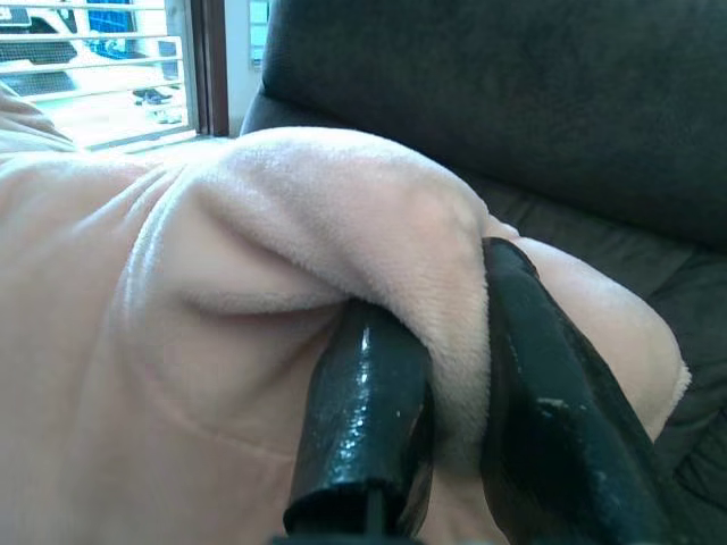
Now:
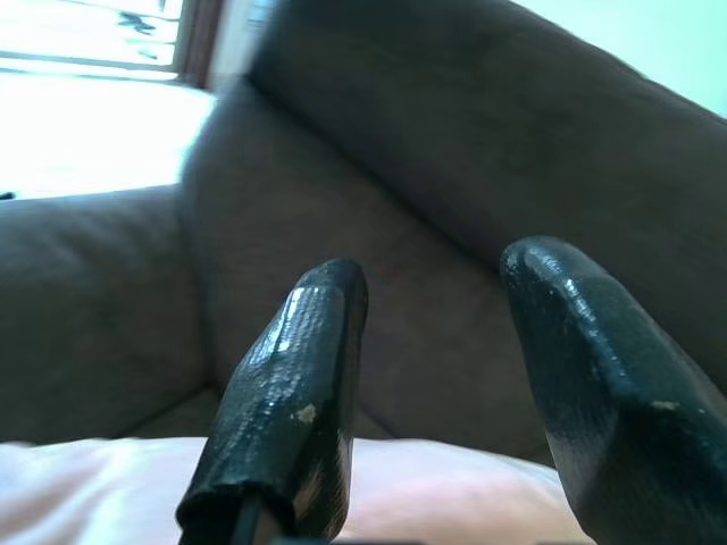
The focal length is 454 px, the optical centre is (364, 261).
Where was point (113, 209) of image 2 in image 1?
hidden
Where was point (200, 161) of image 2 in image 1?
hidden
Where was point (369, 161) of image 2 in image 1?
[387, 128]
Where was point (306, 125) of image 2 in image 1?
[325, 115]
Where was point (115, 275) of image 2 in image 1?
hidden
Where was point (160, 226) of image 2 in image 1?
hidden
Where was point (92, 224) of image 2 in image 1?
hidden
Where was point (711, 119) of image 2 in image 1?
out of view
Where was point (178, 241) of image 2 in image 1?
hidden
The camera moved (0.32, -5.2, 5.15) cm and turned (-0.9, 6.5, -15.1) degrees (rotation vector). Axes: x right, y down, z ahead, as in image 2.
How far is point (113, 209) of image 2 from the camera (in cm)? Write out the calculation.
In image 1: hidden, so can't triangulate
Depth by eye ≈ 53.0 cm
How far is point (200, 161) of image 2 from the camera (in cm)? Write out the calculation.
In image 1: hidden, so can't triangulate
Depth by eye ≈ 49.9 cm
